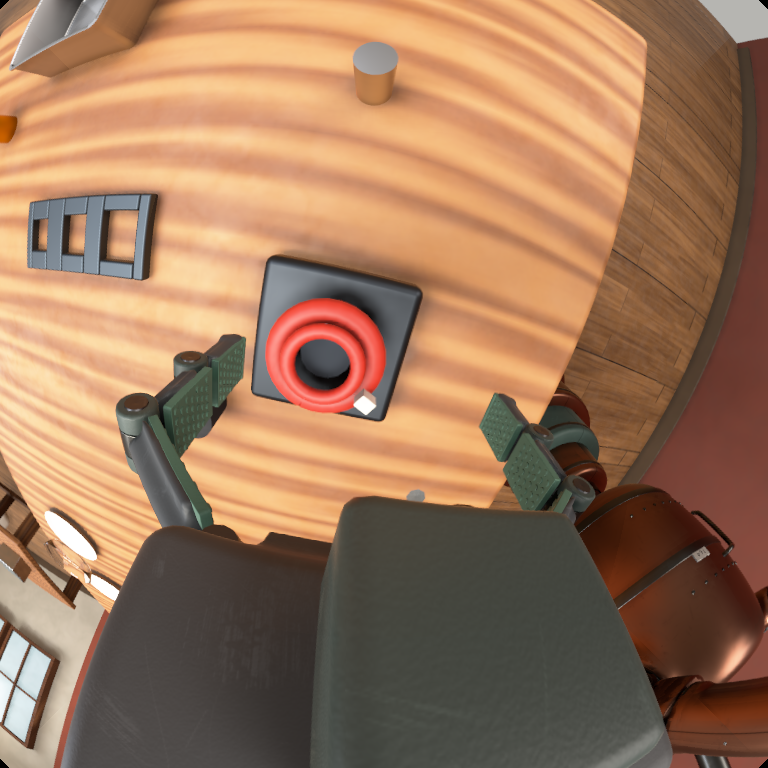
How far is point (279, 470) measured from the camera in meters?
0.381

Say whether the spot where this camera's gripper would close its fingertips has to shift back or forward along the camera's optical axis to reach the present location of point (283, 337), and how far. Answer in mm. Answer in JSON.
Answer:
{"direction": "forward", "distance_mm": 66}

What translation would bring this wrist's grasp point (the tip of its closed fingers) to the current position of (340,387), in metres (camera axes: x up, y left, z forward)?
(-0.002, 0.027, 0.081)

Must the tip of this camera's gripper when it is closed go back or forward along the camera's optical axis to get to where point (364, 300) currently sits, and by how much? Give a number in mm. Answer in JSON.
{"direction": "forward", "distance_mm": 93}

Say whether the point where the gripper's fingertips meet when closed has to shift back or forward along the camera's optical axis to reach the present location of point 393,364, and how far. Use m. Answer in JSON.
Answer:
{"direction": "forward", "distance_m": 0.120}

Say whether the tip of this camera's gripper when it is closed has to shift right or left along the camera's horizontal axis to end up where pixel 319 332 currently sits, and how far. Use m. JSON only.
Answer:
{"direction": "left", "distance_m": 0.039}

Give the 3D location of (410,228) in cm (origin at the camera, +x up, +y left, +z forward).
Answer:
(13.8, -2.4, 26.4)

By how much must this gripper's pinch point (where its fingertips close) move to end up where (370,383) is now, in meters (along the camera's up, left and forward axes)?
(0.001, 0.004, 0.087)

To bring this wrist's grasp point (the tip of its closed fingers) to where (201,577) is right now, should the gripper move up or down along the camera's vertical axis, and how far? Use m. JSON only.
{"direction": "down", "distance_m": 0.027}

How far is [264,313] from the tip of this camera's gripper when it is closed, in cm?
14.8

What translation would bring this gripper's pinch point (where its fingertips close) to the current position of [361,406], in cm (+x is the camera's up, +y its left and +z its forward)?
(-1.7, 1.0, 8.2)

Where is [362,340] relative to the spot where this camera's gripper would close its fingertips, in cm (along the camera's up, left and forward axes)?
(3.3, 0.9, 7.1)

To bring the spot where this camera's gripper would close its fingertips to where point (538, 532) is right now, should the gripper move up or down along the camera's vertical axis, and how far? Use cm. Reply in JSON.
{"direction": "down", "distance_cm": 1.7}

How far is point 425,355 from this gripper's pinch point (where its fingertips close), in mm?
158

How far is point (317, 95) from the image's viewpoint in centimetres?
20.1

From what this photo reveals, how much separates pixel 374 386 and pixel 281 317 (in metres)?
0.093

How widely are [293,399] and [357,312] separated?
0.091m

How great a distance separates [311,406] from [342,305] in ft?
0.293

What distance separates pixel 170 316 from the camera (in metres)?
0.286

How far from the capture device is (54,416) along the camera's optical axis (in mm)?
333
